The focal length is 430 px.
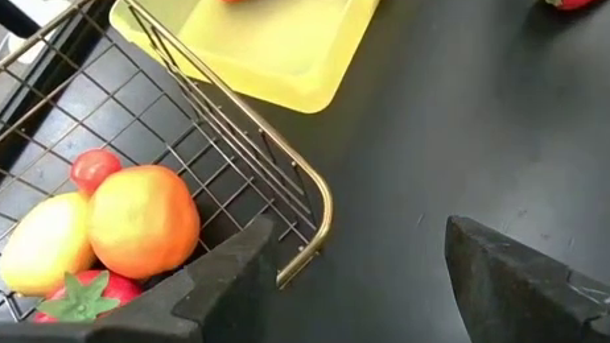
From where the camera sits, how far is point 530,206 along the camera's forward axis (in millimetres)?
282

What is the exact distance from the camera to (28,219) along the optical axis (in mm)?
305

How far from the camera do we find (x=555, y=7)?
0.328 m

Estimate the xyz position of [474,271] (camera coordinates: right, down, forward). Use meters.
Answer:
(0.035, 0.021, 0.088)

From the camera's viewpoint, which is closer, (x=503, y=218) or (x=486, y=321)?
(x=486, y=321)

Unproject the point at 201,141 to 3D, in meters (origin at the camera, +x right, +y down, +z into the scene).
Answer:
(-0.086, -0.025, 0.361)

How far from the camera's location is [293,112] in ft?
1.150

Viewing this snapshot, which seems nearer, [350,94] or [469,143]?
[469,143]

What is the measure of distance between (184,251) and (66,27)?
0.283 metres

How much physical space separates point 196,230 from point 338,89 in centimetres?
15.7

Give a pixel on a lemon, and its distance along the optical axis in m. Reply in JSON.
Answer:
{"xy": [44, 244], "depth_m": 0.295}

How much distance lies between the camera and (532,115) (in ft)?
0.995

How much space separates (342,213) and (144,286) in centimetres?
14.5

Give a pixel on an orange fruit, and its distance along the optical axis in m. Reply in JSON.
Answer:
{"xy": [143, 219], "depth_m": 0.272}

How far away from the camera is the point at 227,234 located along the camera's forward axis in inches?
12.84

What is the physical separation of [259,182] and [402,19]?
184 mm

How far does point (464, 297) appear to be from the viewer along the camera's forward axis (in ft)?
0.307

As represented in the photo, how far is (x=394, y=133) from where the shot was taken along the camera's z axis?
1.062 ft
